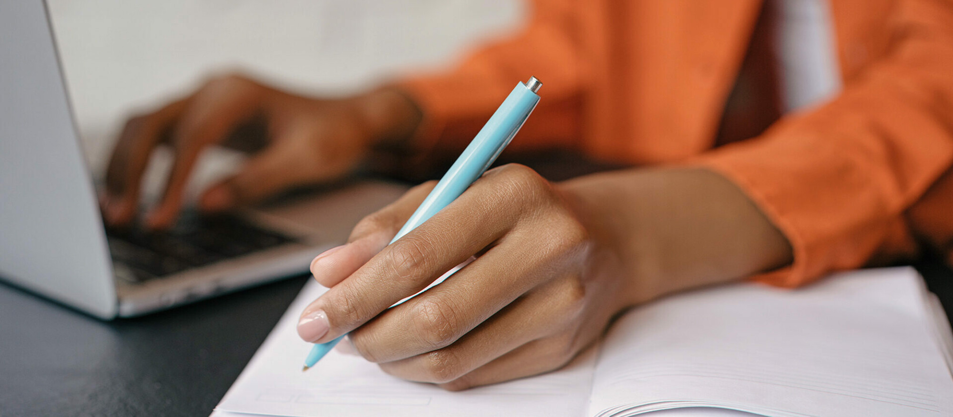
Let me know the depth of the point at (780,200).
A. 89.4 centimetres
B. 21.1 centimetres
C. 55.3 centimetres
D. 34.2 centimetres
D. 34.2 centimetres
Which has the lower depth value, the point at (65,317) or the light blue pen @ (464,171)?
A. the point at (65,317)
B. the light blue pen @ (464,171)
B. the light blue pen @ (464,171)
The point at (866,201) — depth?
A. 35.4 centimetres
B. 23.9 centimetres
A. 35.4 centimetres
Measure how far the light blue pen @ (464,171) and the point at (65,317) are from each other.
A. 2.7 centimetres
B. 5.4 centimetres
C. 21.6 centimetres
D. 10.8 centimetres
C. 21.6 centimetres
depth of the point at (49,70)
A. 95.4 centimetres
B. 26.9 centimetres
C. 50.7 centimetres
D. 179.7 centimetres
B. 26.9 centimetres
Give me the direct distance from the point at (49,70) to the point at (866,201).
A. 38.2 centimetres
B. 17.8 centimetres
A. 38.2 centimetres
